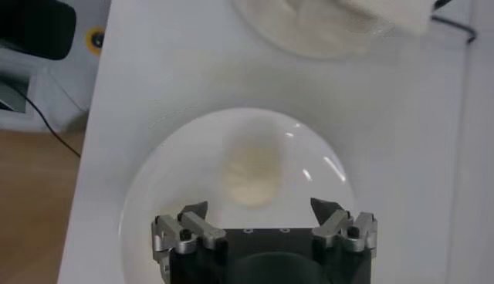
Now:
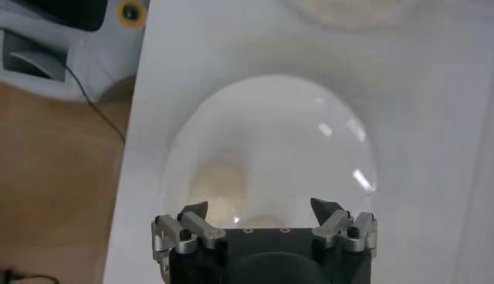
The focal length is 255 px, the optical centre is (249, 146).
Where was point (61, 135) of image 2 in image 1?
[22, 168]
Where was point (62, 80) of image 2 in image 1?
[23, 112]
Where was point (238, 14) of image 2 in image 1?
[203, 45]
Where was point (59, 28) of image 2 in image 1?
[19, 56]
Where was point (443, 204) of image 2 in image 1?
[424, 231]
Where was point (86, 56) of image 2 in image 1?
[50, 85]
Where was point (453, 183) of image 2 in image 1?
[431, 209]
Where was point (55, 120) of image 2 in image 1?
[16, 152]
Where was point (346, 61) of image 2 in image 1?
[317, 90]
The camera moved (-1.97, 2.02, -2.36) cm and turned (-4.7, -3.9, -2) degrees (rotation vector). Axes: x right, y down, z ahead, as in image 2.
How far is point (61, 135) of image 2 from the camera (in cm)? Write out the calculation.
Match in image 1: (22, 168)
Lens distortion: small
Without the rotation = (22, 168) rotated by (4.7, 3.9, 2) degrees = (52, 139)
Disparity in x = 52 - 61 = -9 px, too small to triangulate
Depth by eye ≈ 100.0 cm
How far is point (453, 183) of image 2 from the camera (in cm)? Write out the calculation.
Match in image 1: (431, 209)
Lens distortion: small
Without the rotation = (431, 209) rotated by (4.7, 3.9, 2) degrees = (453, 197)
Disparity in y = 197 - 183 = 14 px
Pixels from centre = 197 - 146 = 51 px
Depth = (focal length * move down - pixels from centre * move ahead) / disparity = (255 * 2.02 - 51 * (-2.36)) / 14 = (515.1 - (-120.36)) / 14 = 635.46 / 14 = 45.4 cm
